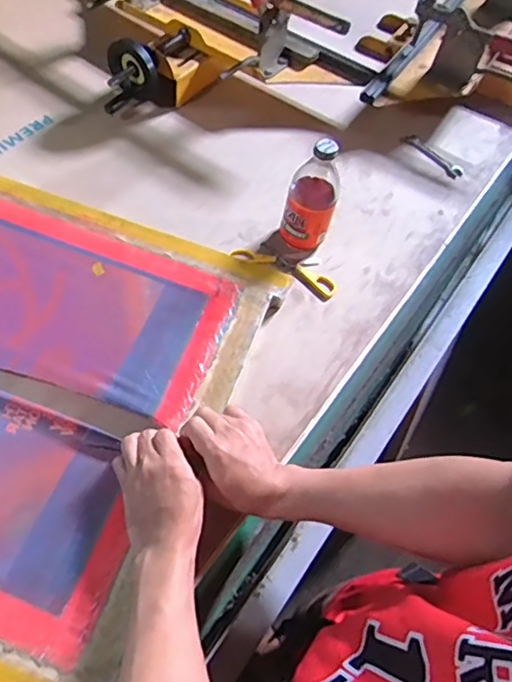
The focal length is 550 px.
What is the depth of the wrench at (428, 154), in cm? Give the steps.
Edge pixels: (404, 137), (461, 177)
Physical span parallel to the image plane: about 11.6 cm
Apparent span = sqrt((461 - 404)^2 + (177 - 137)^2) = 70 px
Depth = focal length * physical span / apparent span = 550 * 11.6 / 70 = 91.1 cm
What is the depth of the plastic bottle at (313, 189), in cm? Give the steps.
Edge pixels: (327, 137), (298, 253)
Physical span parallel to the image plane: about 15.9 cm
Apparent span = sqrt((327 - 298)^2 + (253 - 137)^2) = 120 px
Depth = focal length * physical span / apparent span = 550 * 15.9 / 120 = 72.9 cm
